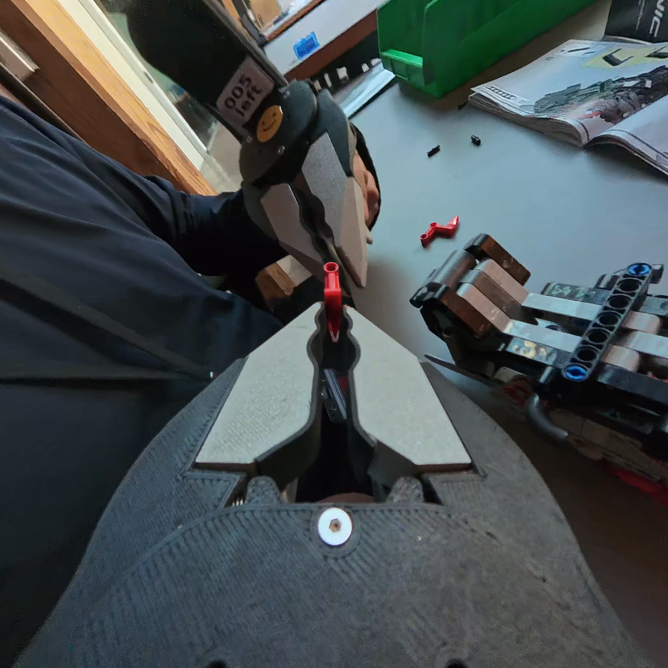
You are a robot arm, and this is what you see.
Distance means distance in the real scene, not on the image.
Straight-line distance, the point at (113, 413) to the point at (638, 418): 260mm.
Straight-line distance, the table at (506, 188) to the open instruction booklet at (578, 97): 110mm.
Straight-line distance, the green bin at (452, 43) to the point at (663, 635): 560mm.
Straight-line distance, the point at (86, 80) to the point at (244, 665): 1032mm.
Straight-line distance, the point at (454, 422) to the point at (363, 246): 116mm.
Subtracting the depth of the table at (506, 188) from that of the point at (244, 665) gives -226mm.
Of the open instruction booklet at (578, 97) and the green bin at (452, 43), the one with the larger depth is the green bin.
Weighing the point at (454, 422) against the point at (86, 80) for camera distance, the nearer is the point at (454, 422).
